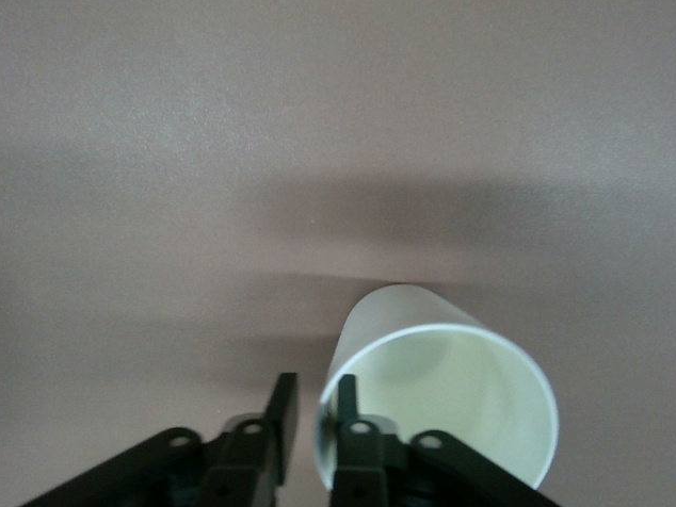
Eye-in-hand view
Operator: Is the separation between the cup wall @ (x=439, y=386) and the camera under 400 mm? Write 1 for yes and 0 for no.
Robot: 1
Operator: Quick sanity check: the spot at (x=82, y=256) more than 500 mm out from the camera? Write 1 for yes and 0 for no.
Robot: 0
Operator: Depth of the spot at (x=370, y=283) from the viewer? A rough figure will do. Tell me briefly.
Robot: 203 mm.
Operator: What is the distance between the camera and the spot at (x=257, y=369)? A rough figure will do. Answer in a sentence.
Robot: The depth is 210 mm.
